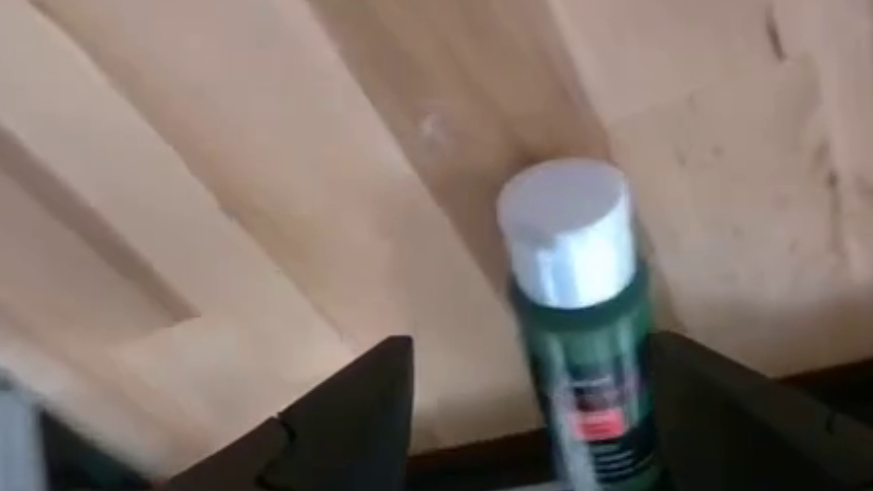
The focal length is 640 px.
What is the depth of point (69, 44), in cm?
14.6
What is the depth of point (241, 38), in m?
0.14
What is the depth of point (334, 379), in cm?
8.6
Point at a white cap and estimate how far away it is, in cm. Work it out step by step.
Pixel: (562, 208)
Edges: (506, 241), (631, 226)
Apparent size = sqrt((631 - 506)^2 + (241 - 226)^2) = 126 px
Actual size: about 2.7 cm
Distance from the camera = focal length * actual size / apparent size = 640 * 2.7 / 126 = 13.7 cm
